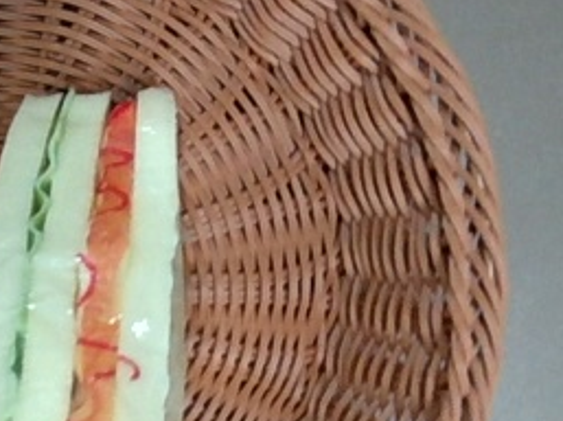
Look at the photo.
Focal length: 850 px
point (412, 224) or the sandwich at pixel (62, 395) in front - The sandwich at pixel (62, 395).
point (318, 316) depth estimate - 28.7 centimeters.
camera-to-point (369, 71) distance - 24.4 centimeters.
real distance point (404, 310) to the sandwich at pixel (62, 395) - 11.5 centimeters.
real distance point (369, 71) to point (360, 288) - 7.3 centimeters.
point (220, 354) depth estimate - 27.4 centimeters.
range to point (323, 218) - 28.4 centimeters.
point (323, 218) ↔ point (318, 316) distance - 3.3 centimeters.
